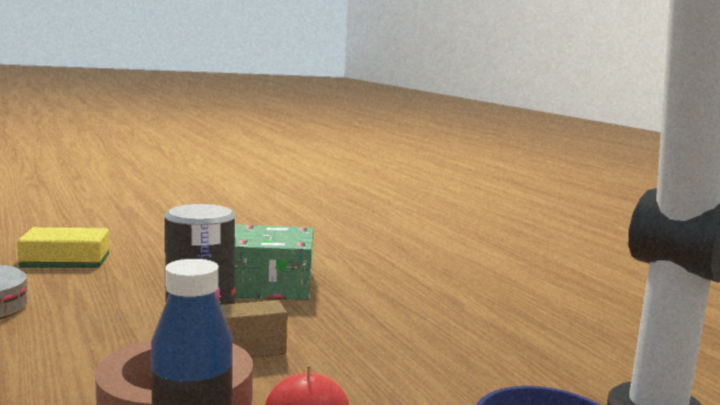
> Which one is farther, camera-wise: the sponge @ (64, 248) or the bottle @ (192, 391)? Return JSON.
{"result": "sponge"}
> Which one is farther, camera-wise: the spot at pixel (108, 372) or the box @ (257, 326)? Return JSON.
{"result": "box @ (257, 326)"}
> Which one is farther, camera-wise: the spot at pixel (82, 241) or the spot at pixel (655, 312)? Return JSON.
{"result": "spot at pixel (82, 241)"}
> Which one is farther, camera-wise: the spot at pixel (243, 368) or the spot at pixel (297, 224)? Return JSON.
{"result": "spot at pixel (297, 224)"}
> Which one is farther, camera-wise: the spot at pixel (138, 364) or the spot at pixel (688, 65)? Return JSON.
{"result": "spot at pixel (138, 364)"}
